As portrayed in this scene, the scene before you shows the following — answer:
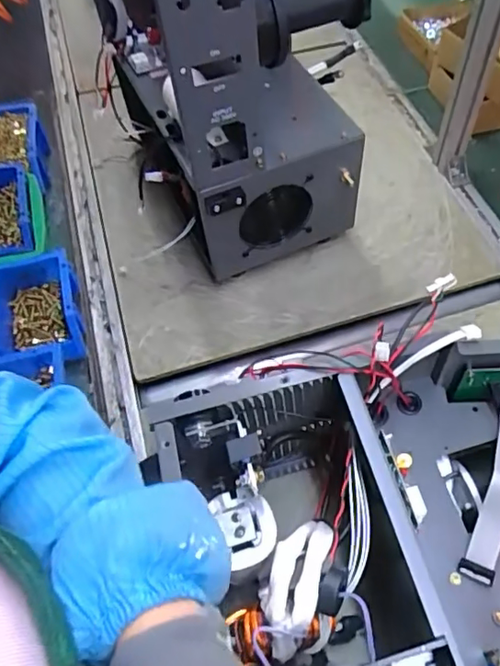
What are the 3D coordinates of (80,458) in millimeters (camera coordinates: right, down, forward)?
(-98, 74, 332)

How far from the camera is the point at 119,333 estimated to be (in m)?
0.82

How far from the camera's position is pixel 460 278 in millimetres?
845

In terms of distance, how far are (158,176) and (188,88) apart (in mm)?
239

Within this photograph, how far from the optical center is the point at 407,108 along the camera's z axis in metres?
1.09

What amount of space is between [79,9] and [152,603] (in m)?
1.43

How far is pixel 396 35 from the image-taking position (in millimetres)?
1165

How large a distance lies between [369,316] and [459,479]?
326 millimetres

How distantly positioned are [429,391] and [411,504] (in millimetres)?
167

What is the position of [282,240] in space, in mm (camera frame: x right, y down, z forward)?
(50, -135, 777)

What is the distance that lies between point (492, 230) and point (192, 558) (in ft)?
2.64

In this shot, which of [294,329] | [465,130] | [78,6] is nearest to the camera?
[294,329]

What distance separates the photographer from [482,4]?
773 mm

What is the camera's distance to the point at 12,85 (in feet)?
3.81

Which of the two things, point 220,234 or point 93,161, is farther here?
point 93,161

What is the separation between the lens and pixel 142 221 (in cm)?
93.3

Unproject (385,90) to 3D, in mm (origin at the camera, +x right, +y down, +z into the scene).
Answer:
(288, -512, 1102)

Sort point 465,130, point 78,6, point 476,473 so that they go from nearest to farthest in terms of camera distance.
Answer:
point 476,473, point 465,130, point 78,6

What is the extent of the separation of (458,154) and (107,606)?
907 mm

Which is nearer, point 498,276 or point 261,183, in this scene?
point 261,183

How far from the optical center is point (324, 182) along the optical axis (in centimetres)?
74.8

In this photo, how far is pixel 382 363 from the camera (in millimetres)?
483

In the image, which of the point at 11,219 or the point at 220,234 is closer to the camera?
the point at 220,234
